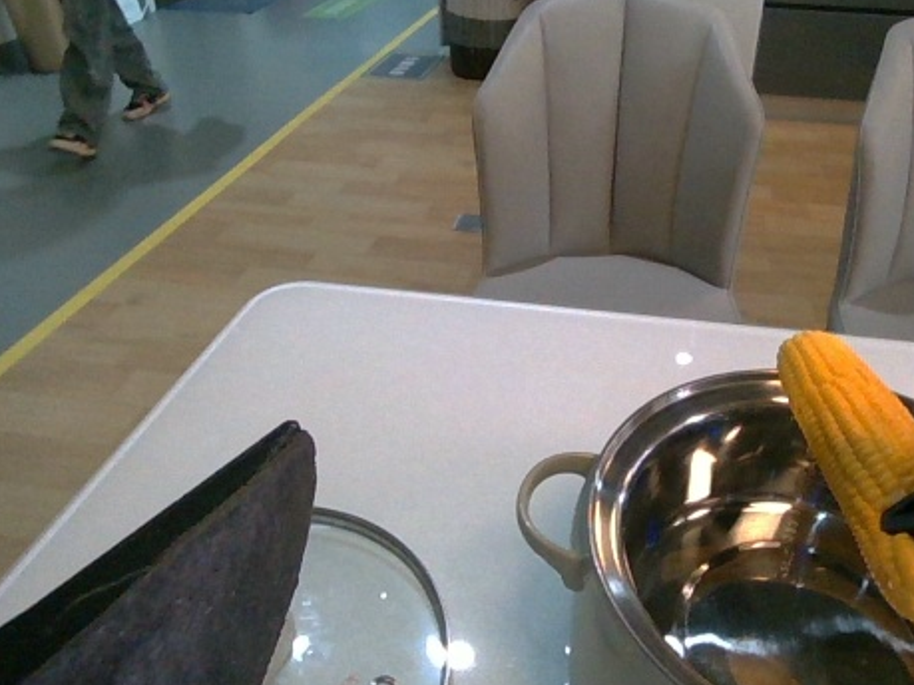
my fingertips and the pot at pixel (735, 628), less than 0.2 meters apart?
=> No.
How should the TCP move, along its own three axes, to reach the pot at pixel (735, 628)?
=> 0.087 meters right / 0.313 meters down / 0.210 meters forward.
